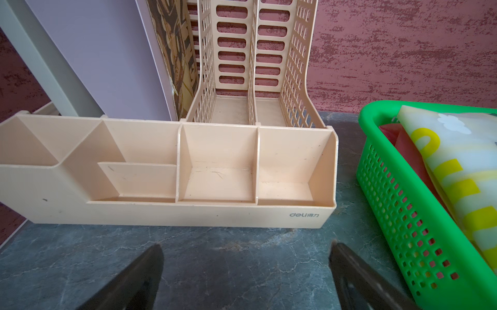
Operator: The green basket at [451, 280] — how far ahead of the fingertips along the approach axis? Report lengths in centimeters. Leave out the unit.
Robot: 0.9
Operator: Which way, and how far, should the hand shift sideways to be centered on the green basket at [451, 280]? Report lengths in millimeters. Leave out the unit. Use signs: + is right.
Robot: +144
